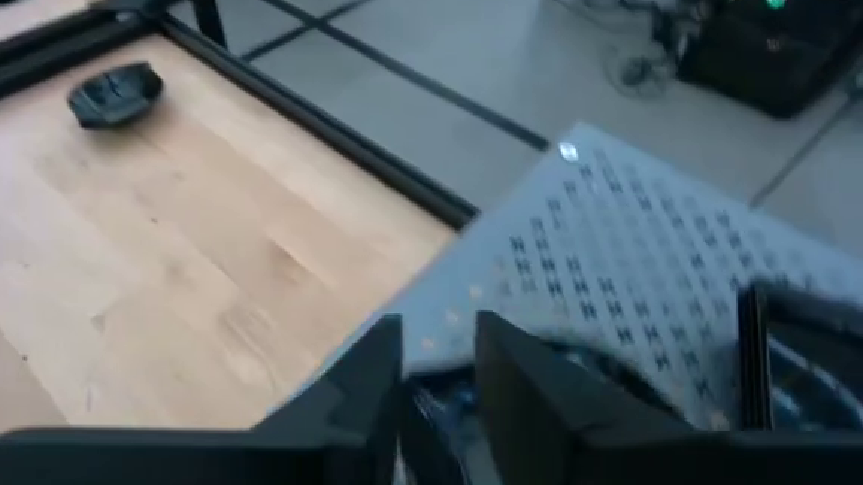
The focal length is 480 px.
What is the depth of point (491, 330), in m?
0.095
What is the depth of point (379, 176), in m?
0.446
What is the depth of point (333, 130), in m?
0.467
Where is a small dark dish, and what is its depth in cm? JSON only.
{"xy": [118, 94], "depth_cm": 47.0}
